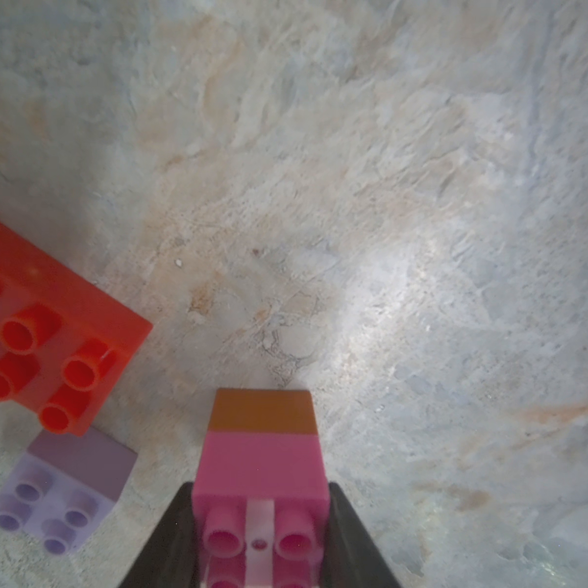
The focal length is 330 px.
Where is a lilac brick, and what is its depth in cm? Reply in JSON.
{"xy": [62, 488], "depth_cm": 9.7}
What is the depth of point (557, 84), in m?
0.07
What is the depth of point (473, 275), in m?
0.09
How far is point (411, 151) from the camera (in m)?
0.07
